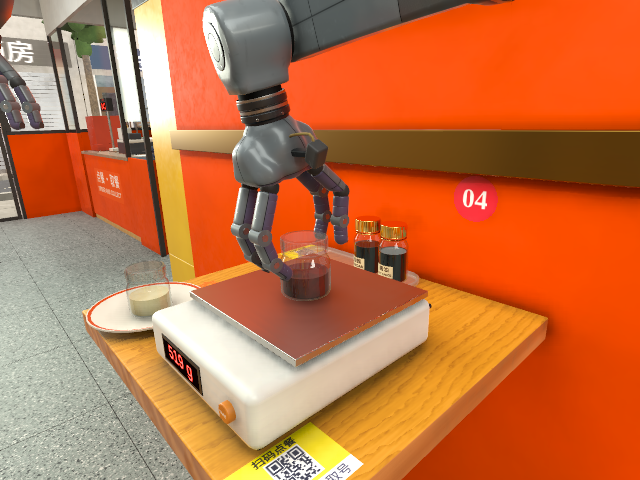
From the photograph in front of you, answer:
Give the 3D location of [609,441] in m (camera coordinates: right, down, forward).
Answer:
(0.467, 0.325, 0.647)

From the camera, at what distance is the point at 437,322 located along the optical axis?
0.661 meters

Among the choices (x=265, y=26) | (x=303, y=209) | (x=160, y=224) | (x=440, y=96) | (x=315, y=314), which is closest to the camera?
(x=265, y=26)

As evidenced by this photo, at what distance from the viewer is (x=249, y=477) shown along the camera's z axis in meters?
0.383

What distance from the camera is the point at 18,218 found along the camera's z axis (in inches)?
191.04

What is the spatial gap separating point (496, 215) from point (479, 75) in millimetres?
240

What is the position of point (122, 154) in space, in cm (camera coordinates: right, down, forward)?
(-193.7, -83.8, 392.9)

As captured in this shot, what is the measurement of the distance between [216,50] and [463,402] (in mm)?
498

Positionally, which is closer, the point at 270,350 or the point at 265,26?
the point at 265,26

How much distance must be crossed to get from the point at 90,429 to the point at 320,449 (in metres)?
1.450

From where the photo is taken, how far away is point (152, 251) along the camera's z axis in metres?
3.538

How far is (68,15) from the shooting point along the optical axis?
388.4 centimetres

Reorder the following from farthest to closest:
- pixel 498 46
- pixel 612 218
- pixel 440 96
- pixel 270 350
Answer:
pixel 440 96 → pixel 498 46 → pixel 612 218 → pixel 270 350

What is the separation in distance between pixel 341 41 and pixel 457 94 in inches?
16.30

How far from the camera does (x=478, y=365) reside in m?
0.545

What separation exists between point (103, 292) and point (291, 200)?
2134 millimetres

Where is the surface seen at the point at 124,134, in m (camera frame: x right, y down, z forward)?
(-1.685, -0.909, 3.453)

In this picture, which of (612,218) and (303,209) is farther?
(303,209)

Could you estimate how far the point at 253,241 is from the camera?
1.562 ft

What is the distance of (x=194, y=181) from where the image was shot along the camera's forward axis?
1.572 meters

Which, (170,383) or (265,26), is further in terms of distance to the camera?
(170,383)

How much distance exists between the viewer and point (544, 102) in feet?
2.009

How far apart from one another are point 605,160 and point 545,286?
0.726ft
